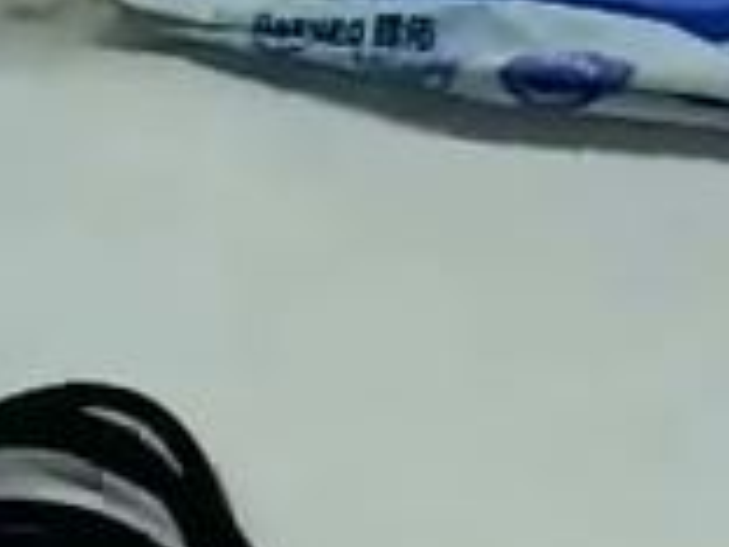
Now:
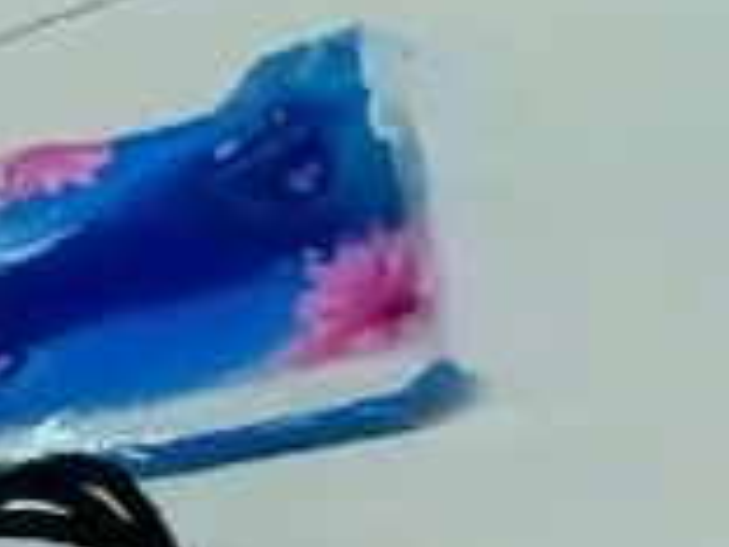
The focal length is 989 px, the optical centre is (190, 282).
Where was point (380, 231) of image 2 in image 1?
out of view
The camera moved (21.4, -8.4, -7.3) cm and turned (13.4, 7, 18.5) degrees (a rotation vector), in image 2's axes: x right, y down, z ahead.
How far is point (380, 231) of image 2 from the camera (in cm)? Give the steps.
Match in image 1: out of view, so can't triangulate
Depth ~ 19.8 cm
